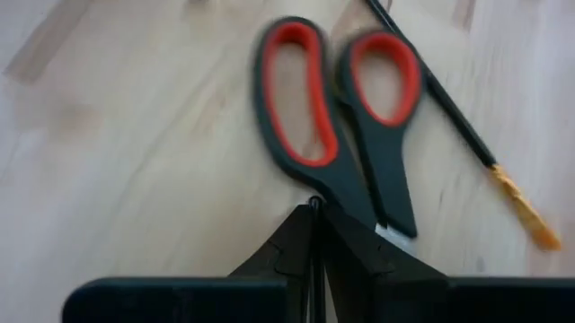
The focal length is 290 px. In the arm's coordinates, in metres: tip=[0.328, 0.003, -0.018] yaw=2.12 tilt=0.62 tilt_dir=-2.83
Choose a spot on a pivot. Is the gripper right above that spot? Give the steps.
Pivot: pixel (316, 205)
Spot straight below the gripper: (316, 215)
Offset right in the picture: about -0.001 m
Offset up in the picture: about 0.003 m
Picture right, in the arm's axes = (cos(yaw), sin(yaw)) = (cos(2.12), sin(2.12)) = (-0.522, 0.853)
Picture up, in the arm's axes = (-sin(yaw), cos(yaw)) = (-0.853, -0.522)
Move = offset right * picture right + offset up * picture up = -0.001 * (-0.522, 0.853) + 0.003 * (-0.853, -0.522) = (-0.002, -0.002) m
New position = tip + move = (0.328, 0.003) + (-0.002, -0.002) = (0.326, 0.001) m
Distance to move = sqrt((-0.002)^2 + (-0.002)^2) = 0.003 m
Lined up (within 0.02 m)? 0.003 < 0.02, so yes
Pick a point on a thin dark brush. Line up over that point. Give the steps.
Thin dark brush: pixel (449, 107)
Spot straight below the gripper: (316, 215)
Offset right in the picture: about 0.061 m
Offset up in the picture: about 0.047 m
Picture right, in the arm's axes = (cos(yaw), sin(yaw)) = (cos(2.12), sin(2.12)) = (-0.522, 0.853)
Picture up, in the arm's axes = (-sin(yaw), cos(yaw)) = (-0.853, -0.522)
Move = offset right * picture right + offset up * picture up = 0.061 * (-0.522, 0.853) + 0.047 * (-0.853, -0.522) = (-0.072, 0.027) m
New position = tip + move = (0.328, 0.003) + (-0.072, 0.027) = (0.256, 0.030) m
Distance to move = sqrt((-0.072)^2 + 0.027^2) = 0.077 m
Already lined up (within 0.02 m)? 0.077 >= 0.02, so no
